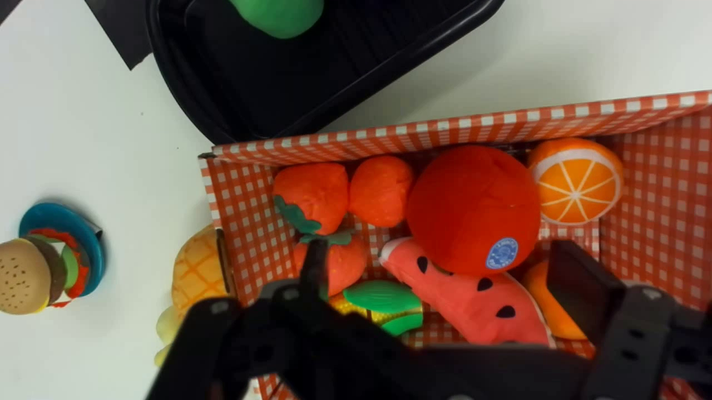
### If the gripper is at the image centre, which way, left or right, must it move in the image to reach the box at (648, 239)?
right

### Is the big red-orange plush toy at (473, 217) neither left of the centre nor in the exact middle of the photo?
yes

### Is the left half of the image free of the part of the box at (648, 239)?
yes

